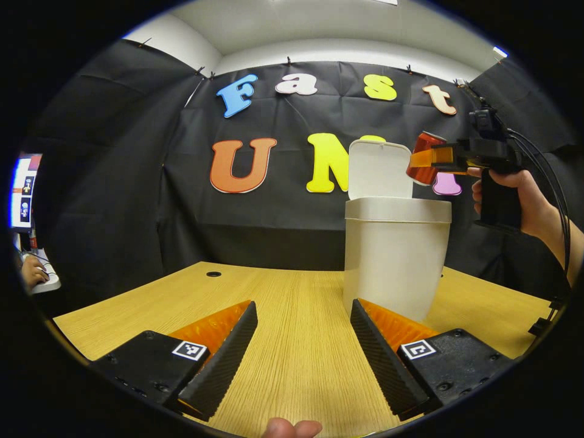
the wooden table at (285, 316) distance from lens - 14.2 inches
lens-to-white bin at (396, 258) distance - 10.8 inches
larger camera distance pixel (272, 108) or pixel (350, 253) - Pixel (272, 108)
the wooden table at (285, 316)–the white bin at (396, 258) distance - 10.1 inches
